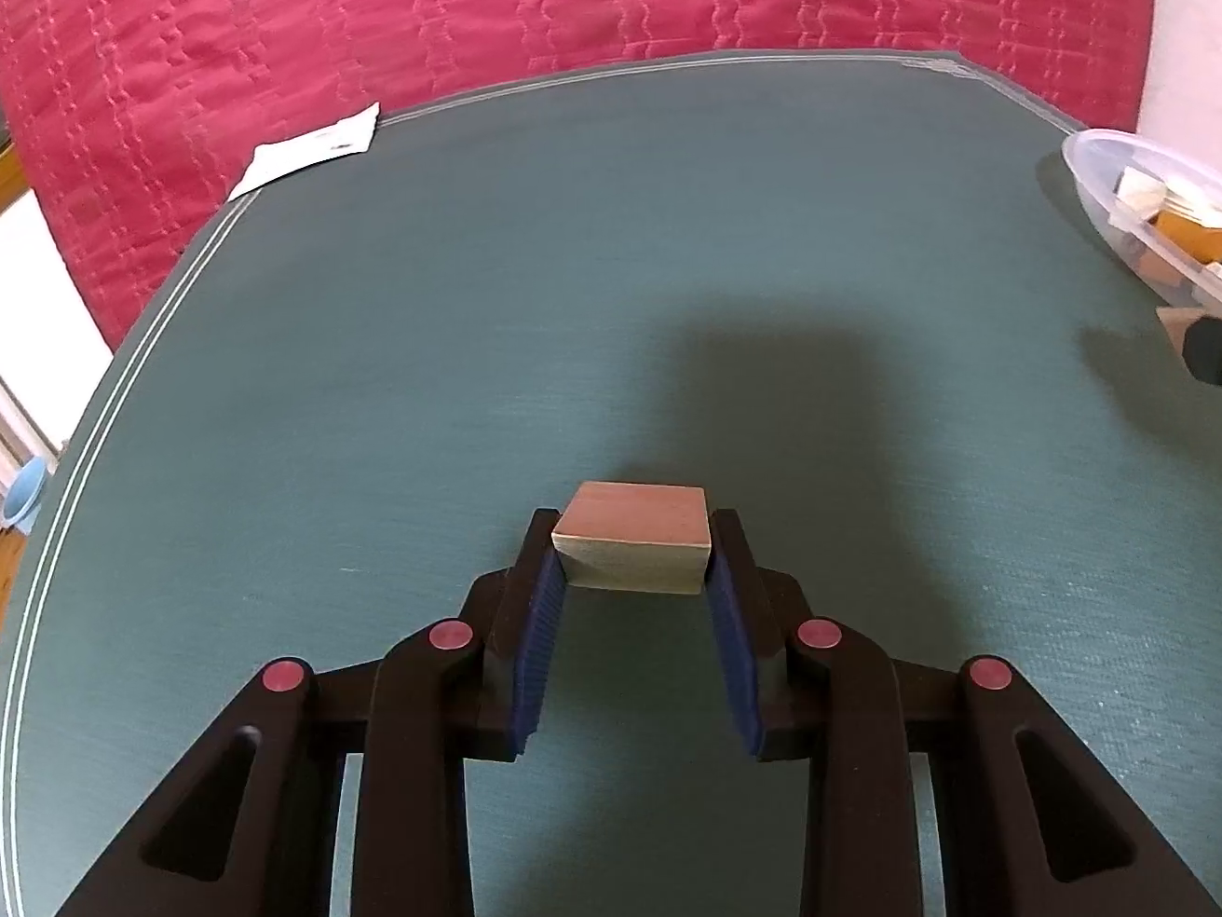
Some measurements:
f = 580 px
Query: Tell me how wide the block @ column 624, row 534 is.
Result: 31 mm.
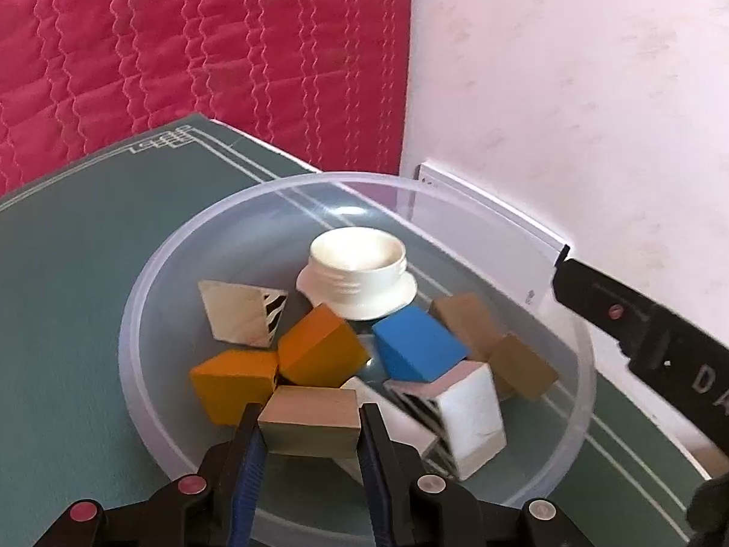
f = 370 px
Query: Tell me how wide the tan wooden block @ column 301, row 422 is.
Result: 30 mm.
